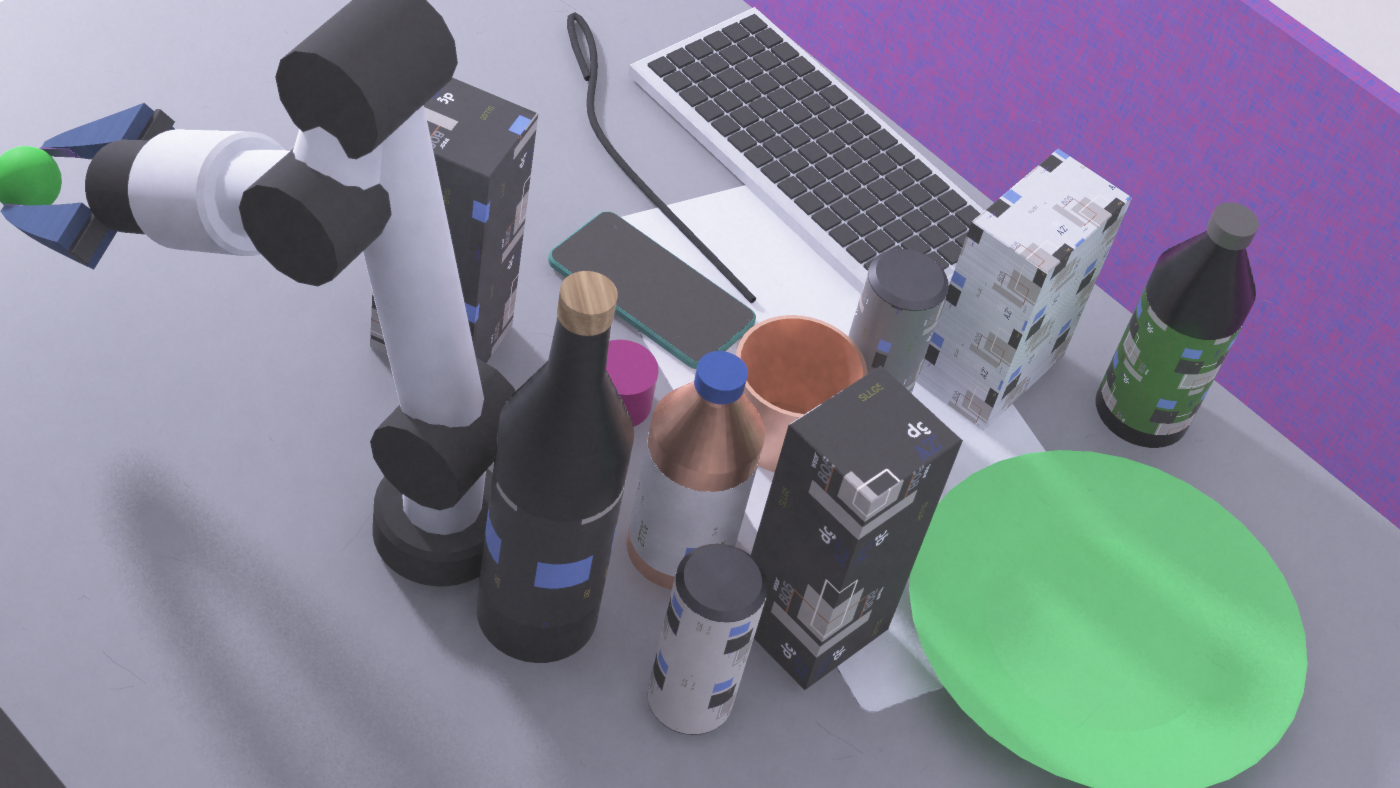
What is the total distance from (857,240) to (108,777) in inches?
25.80

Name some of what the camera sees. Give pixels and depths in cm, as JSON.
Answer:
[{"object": "plate", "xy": [1108, 622], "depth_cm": 139.6}]

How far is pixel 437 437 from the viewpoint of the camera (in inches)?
49.00

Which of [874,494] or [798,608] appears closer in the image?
[874,494]

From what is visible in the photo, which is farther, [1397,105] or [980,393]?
[1397,105]

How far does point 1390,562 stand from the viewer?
1.47 meters

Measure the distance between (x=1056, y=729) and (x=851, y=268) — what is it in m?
0.39

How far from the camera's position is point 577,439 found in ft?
3.82

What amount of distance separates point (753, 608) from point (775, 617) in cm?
11.2

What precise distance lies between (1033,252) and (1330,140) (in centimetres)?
41.8

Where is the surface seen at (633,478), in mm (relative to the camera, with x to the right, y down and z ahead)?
(-44, 56, 1420)

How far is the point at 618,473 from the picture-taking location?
3.923 feet

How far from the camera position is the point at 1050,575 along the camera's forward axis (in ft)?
4.64

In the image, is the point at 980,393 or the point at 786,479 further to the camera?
the point at 980,393

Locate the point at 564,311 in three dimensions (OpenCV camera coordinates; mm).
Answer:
(-70, -43, 1110)

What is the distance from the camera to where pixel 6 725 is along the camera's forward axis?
2.113 ft

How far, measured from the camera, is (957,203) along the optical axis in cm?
160.2

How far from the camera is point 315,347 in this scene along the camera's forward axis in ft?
4.76
